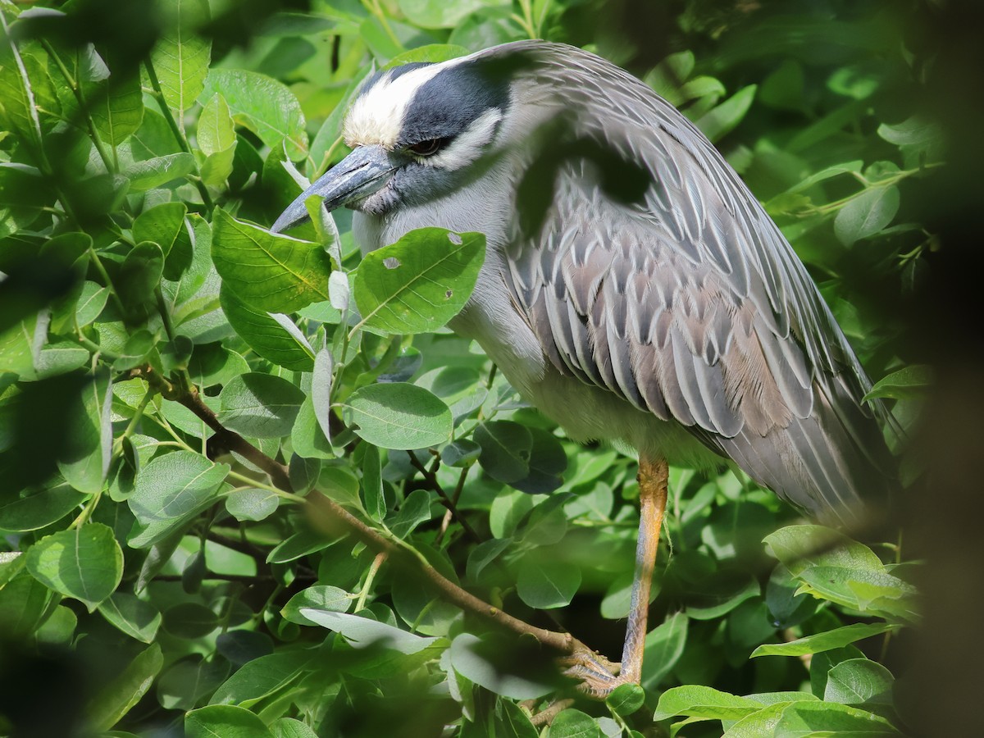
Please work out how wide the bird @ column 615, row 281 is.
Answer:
200mm.
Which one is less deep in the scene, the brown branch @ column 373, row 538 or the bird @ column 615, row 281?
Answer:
The brown branch.
